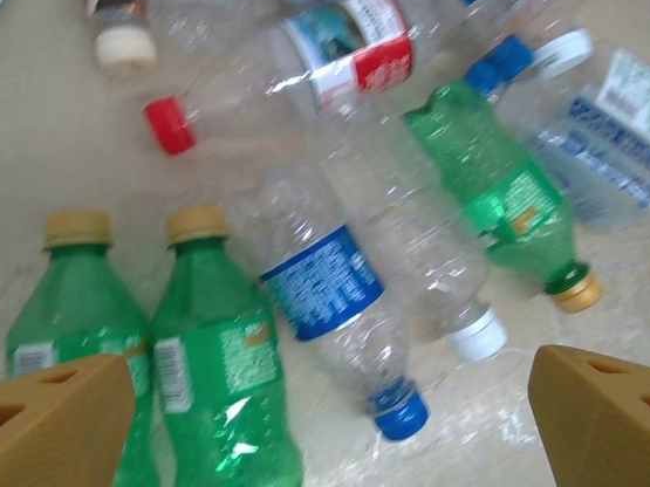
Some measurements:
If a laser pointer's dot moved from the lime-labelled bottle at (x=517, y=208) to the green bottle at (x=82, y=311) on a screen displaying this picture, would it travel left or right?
Left.
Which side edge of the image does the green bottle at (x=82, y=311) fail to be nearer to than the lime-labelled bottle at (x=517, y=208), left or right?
Right.
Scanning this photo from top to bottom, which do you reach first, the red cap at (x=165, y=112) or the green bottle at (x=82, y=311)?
The red cap.
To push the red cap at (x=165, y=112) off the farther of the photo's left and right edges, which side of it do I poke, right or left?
Left.
